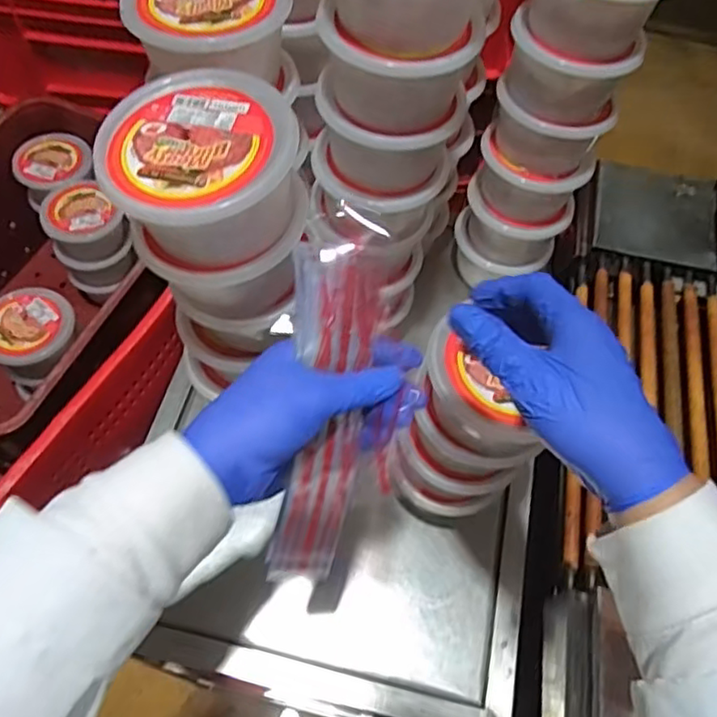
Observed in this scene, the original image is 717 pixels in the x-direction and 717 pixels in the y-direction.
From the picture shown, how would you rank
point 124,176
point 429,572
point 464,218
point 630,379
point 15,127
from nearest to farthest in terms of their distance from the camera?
point 630,379, point 124,176, point 429,572, point 464,218, point 15,127

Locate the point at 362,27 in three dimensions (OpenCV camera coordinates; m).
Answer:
(0.002, -0.220, 0.419)

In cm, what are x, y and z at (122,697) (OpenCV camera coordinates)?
(-45.7, 65.6, 122.0)

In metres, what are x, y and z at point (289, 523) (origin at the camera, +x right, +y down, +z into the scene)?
(-0.042, 0.099, 0.379)

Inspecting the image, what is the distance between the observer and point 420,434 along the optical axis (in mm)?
554

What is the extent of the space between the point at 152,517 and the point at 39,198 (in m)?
0.847

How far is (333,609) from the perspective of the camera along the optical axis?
596 mm

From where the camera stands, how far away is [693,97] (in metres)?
2.237

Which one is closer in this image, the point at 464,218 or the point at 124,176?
the point at 124,176

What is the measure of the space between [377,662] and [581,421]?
385 mm

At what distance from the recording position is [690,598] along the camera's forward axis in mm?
276

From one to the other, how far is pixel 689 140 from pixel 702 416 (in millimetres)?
2026

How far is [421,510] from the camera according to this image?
613mm

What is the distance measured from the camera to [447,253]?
813 mm

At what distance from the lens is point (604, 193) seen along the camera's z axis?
2.564ft

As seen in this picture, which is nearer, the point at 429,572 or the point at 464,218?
the point at 429,572

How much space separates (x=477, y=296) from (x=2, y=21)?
1.213 m

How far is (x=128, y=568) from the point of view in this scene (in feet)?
1.013

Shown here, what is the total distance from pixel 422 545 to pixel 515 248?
0.355 meters

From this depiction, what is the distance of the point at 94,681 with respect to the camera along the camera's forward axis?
30.8cm

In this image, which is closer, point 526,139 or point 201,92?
point 201,92

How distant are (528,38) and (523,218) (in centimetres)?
19.0

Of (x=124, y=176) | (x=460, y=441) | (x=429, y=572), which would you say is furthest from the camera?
(x=429, y=572)
